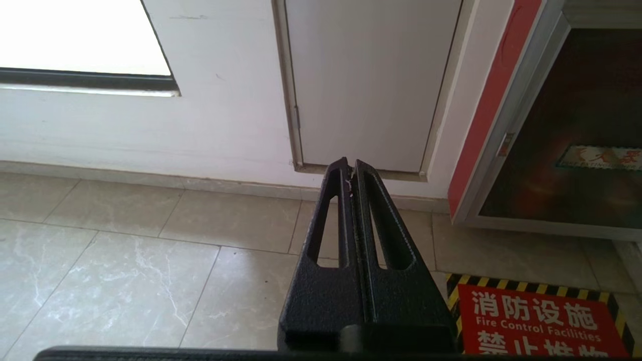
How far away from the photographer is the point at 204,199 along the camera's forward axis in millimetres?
1523

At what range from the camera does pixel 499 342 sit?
1058 millimetres

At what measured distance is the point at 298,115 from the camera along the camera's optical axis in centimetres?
122.2

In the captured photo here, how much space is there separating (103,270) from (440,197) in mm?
1417

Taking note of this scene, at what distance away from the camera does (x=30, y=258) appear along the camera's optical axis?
1374mm

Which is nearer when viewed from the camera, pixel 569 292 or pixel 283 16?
pixel 283 16

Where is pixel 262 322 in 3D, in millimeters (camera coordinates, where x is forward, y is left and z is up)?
(1141, 206, -483)

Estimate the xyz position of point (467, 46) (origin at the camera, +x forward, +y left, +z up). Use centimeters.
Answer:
(92.3, -41.3, 39.1)

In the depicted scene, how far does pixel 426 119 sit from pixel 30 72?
5.090 feet

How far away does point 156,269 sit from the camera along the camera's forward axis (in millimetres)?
1297

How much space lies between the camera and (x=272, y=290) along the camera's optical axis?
4.011ft

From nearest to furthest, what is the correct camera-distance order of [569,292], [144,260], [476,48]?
1. [476,48]
2. [569,292]
3. [144,260]

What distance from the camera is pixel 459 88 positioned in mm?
1015

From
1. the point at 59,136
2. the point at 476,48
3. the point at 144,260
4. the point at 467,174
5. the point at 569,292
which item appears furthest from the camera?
the point at 59,136

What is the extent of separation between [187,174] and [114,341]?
2.325 ft

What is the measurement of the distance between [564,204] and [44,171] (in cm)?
229.3

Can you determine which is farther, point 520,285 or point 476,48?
point 520,285

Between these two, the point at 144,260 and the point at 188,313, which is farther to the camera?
the point at 144,260

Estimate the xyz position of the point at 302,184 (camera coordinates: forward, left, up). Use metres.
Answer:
(1.453, 0.086, -0.002)

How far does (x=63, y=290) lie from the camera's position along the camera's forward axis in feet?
4.157

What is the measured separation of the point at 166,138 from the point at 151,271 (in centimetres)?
54.3

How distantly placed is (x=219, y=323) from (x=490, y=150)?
1.052 meters

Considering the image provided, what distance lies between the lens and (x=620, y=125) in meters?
0.841
